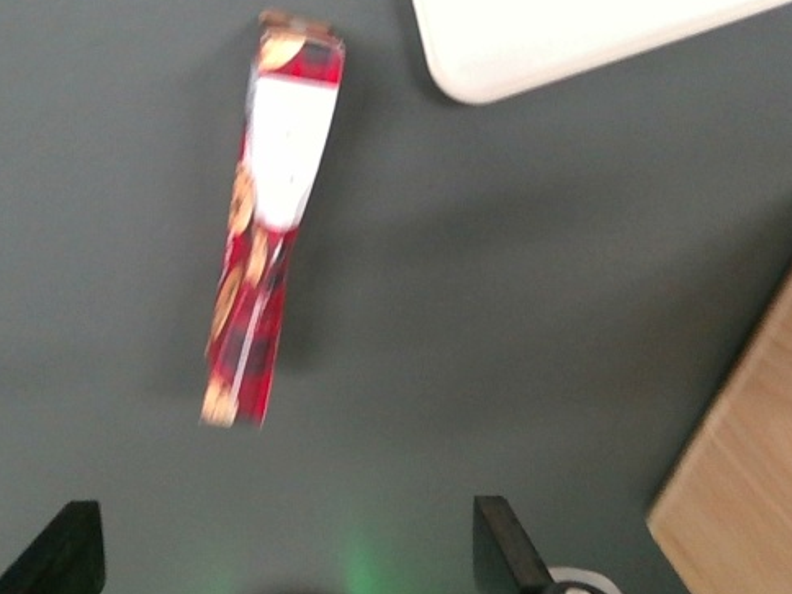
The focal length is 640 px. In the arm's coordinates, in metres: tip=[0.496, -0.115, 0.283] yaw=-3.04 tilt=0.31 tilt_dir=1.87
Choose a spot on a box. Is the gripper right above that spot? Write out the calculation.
Box: pixel (267, 210)
Where the gripper would land: (280, 230)
Gap right in the image ≈ -0.006 m
Gap up in the image ≈ 0.012 m
Image right, in the arm's axes = (cos(yaw), sin(yaw)) = (cos(-3.04), sin(-3.04)) = (-0.995, -0.101)
Image up, in the arm's axes = (-sin(yaw), cos(yaw)) = (0.101, -0.995)
Move = gap right × image right + gap up × image up = -0.006 × (-0.995, -0.101) + 0.012 × (0.101, -0.995) = (0.007, -0.011) m
Target = tip + move = (0.496, -0.115) + (0.007, -0.011) = (0.503, -0.126) m
Distance to move = √(0.007² + (-0.011)²) = 0.013 m
Lined up (within 0.02 m)? 0.013 < 0.02, so yes
